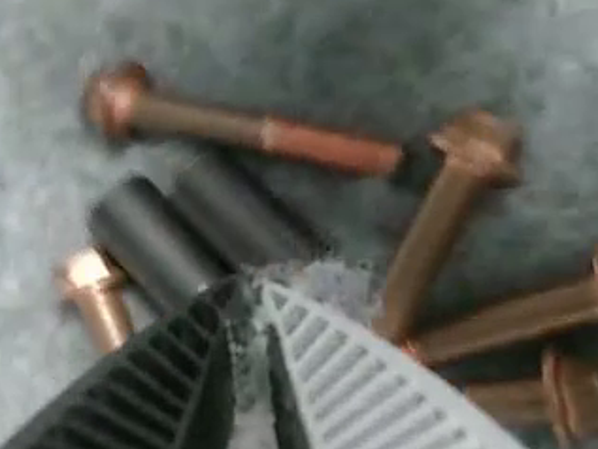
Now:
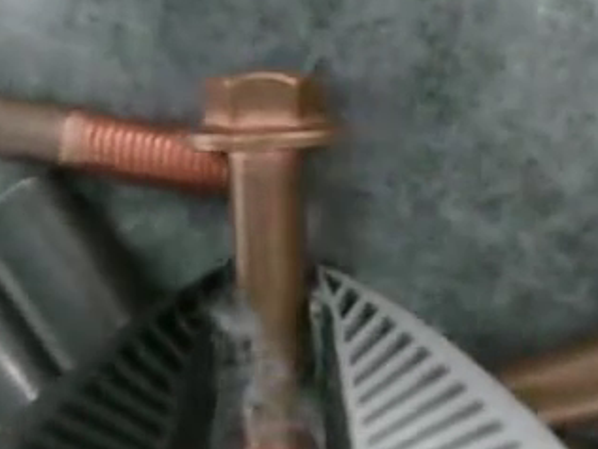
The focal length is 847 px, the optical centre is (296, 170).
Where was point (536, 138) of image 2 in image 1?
[560, 155]
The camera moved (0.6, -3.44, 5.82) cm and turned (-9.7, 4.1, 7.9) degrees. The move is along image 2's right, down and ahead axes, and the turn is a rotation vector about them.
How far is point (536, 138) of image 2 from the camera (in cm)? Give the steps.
In image 1: (560, 155)
Lens distortion: small
Corrected for the turn = (560, 155) rotated by (9.7, -4.1, -7.9) degrees = (485, -21)
Shift in y = -21 - 138 = -159 px
Pixels from centre = -21 - 170 = -191 px
Depth = (focal length * move down - pixels from centre * move ahead) / shift = (847 * (-3.44) - (-191) * 5.82) / (-159) = (-2913.68 - (-1111.62)) / (-159) = -1802.06 / (-159) = 11.3 cm
